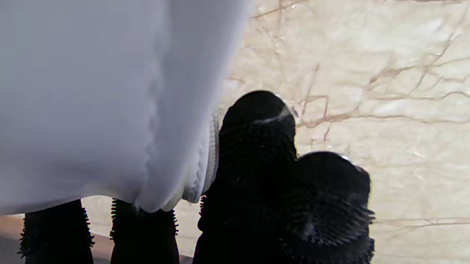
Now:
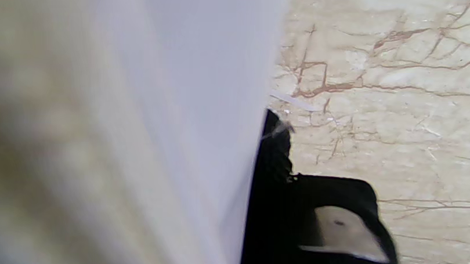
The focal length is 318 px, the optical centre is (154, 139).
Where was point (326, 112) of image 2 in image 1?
[326, 140]
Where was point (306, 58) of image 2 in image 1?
[310, 92]
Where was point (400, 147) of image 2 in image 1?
[391, 170]
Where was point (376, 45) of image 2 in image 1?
[371, 81]
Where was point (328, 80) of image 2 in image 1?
[329, 111]
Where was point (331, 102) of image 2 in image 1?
[330, 131]
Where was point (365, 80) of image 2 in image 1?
[361, 110]
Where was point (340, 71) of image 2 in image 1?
[339, 103]
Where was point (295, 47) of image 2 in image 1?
[300, 83]
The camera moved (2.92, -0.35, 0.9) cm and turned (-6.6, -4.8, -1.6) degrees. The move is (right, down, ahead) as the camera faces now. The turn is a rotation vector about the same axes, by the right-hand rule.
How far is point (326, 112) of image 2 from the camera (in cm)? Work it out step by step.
Match in image 1: (326, 140)
Lens distortion: small
With the camera's turn undone = (326, 140) rotated by (6.6, 4.8, 1.6) degrees = (364, 108)
Disparity in x = 364 - 326 = 38 px
Pixels from centre = 364 - 154 = 210 px
Depth = (focal length * move right - pixels from centre * move ahead) / disparity = (318 * 2.92 - 210 * 0.9) / 38 = (928.56 - 189) / 38 = 739.56 / 38 = 19.5 cm
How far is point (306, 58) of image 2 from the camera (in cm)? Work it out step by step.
Match in image 1: (310, 92)
Lens distortion: small
With the camera's turn undone = (310, 92) rotated by (6.6, 4.8, 1.6) degrees = (351, 56)
Disparity in x = 351 - 306 = 45 px
Pixels from centre = 351 - 154 = 197 px
Depth = (focal length * move right - pixels from centre * move ahead) / disparity = (318 * 2.92 - 197 * 0.9) / 45 = (928.56 - 177.3) / 45 = 751.26 / 45 = 16.7 cm
